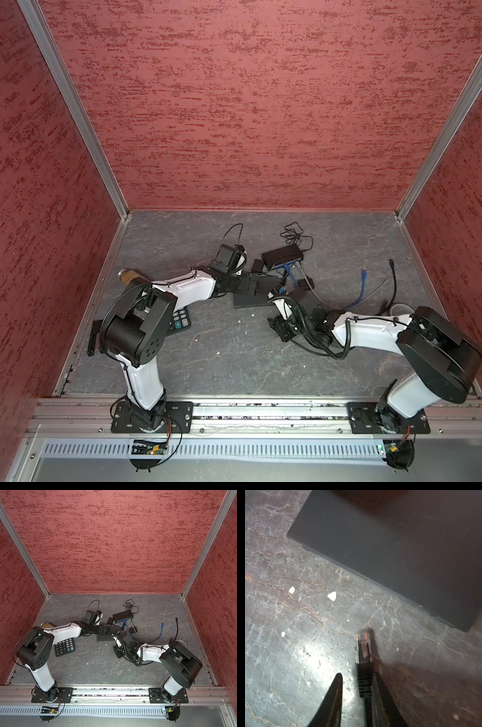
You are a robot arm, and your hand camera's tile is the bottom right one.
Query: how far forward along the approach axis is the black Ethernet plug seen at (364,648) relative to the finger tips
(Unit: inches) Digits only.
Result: 0.9
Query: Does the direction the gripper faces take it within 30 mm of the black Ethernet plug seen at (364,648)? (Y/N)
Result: Y
